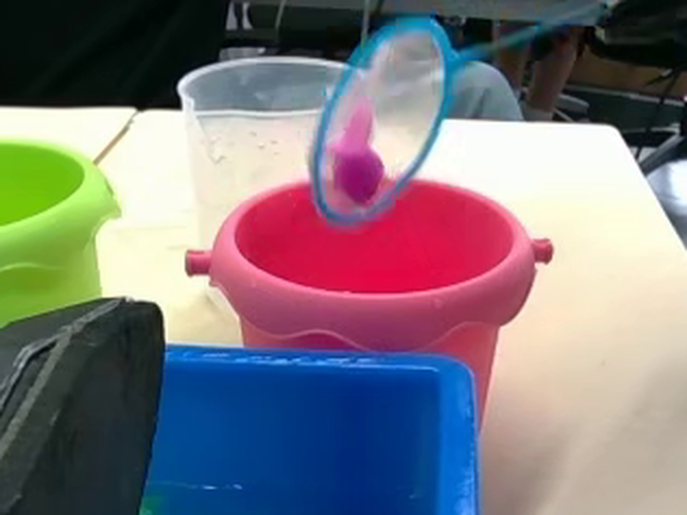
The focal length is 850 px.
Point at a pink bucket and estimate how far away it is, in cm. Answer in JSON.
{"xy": [442, 264], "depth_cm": 34.3}
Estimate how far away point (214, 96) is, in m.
0.418
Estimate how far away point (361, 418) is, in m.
0.259
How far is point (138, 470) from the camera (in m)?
0.089
